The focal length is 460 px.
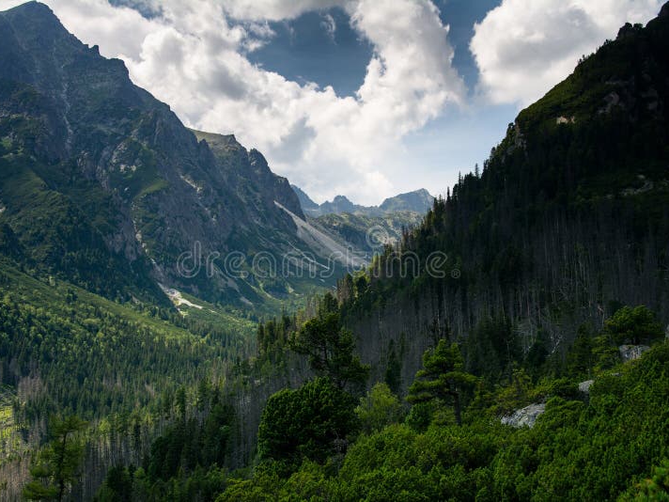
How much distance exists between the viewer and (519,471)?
76.6ft

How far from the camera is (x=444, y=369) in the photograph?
45.8 metres

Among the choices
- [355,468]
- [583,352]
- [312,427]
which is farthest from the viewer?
[583,352]

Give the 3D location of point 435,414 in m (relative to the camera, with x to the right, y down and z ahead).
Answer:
(10.81, 17.55, 49.83)

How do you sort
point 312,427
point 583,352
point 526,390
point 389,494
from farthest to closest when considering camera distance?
point 583,352 → point 526,390 → point 312,427 → point 389,494

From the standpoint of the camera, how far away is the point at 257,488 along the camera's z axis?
106 feet

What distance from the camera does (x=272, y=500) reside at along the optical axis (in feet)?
98.0

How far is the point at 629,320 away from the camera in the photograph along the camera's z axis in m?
56.6

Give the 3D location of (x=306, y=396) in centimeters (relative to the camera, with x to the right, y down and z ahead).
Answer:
(-257, 1341, 4233)

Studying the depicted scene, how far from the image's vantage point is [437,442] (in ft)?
96.6

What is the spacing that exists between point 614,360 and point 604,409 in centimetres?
3505

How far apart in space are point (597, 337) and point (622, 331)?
39.9 ft

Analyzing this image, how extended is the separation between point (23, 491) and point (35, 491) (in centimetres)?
343

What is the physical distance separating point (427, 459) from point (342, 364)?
18.1 m

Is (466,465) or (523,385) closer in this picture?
(466,465)

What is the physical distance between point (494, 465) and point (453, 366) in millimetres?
19473

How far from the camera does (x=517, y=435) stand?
2860 centimetres

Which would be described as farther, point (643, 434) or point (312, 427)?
point (312, 427)

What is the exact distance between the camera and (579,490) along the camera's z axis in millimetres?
19803

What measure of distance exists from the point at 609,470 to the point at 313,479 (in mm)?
18461

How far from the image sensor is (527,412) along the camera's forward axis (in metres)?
43.0

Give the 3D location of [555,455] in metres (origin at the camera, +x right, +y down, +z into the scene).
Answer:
(11.16, 10.35, 23.66)

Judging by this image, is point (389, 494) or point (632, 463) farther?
point (389, 494)
